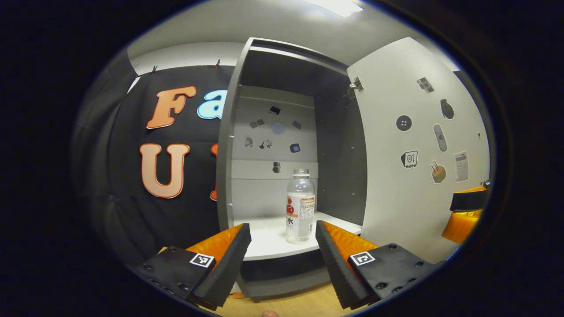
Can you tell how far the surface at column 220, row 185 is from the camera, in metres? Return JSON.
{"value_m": 0.204}

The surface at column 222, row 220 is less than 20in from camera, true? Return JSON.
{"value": true}

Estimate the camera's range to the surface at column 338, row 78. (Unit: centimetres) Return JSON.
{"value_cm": 42.5}

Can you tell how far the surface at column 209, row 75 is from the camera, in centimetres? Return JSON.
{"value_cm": 72.1}

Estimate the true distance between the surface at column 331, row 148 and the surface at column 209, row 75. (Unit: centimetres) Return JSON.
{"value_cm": 95.4}

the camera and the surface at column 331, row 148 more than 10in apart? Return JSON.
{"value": true}

